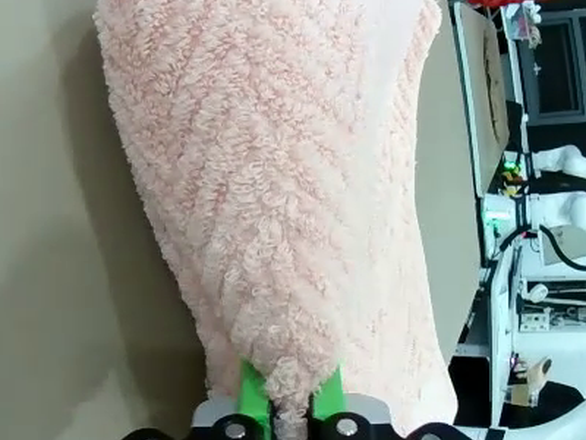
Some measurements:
[INFO] the towel seen at x=282, y=185 distance from viewpoint: 12.6 centimeters
[INFO] camera depth of the surface at x=320, y=294: 13.0 centimeters
[INFO] the towel seen at x=282, y=185 to the surface at x=142, y=104 dist: 3.9 centimeters
[INFO] camera-to-surface at x=97, y=396 distance: 14.0 centimeters
[INFO] range to the surface at x=366, y=62: 13.8 centimeters
[INFO] the surface at x=142, y=104/the surface at x=492, y=207 farther from lens: The surface at x=492, y=207
